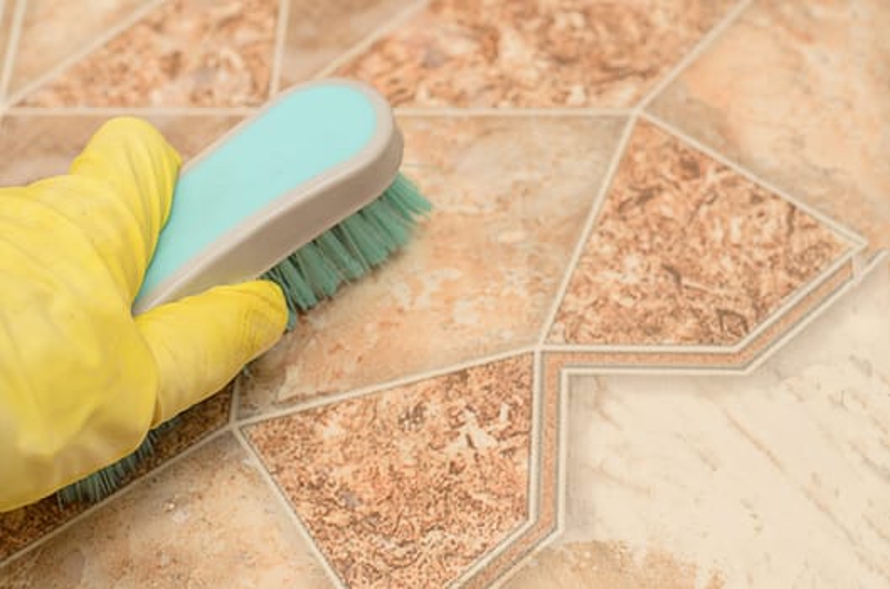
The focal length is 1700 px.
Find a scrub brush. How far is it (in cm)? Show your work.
Location: (280, 214)
Opposite edges: (58, 497), (384, 103)
Size in the image = √((384 − 58)² + (497 − 103)²) = 511 px
Real size ≈ 18.0 cm
Depth = focal length × real size ÷ size in the image = 1700 × 18.0 ÷ 511 = 59.9 cm
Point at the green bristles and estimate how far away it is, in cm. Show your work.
Location: (301, 293)
Opposite edges: (59, 502), (416, 189)
Size in the image = √((416 − 59)² + (502 − 189)²) = 475 px
Real size ≈ 17.5 cm
Depth = focal length × real size ÷ size in the image = 1700 × 17.5 ÷ 475 = 62.6 cm
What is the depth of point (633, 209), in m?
0.648
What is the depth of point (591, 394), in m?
0.606
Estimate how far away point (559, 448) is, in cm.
59.6
